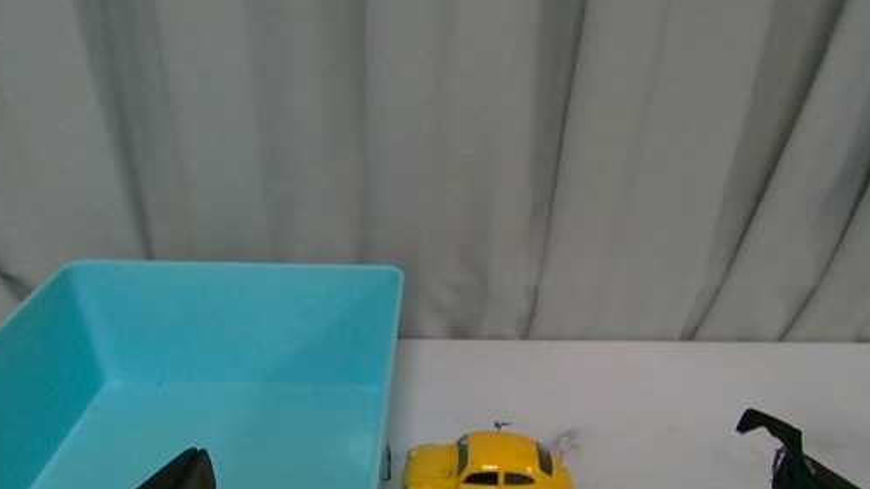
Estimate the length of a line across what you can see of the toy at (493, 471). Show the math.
True size ≈ 10.1 cm
Opposite edges: (405, 470), (569, 473)
Apparent size = √((569 − 405)² + (473 − 470)²) = 164 px
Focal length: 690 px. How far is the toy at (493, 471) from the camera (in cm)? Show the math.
Distance from the camera = focal length × true size / apparent size = 690 × 10.1 / 164 = 42.5 cm
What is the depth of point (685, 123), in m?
0.462
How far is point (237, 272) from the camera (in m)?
0.480
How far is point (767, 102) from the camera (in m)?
0.471
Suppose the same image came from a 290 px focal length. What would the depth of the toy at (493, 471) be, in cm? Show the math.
Distance from the camera = focal length × true size / apparent size = 290 × 10.1 / 164 = 17.9 cm
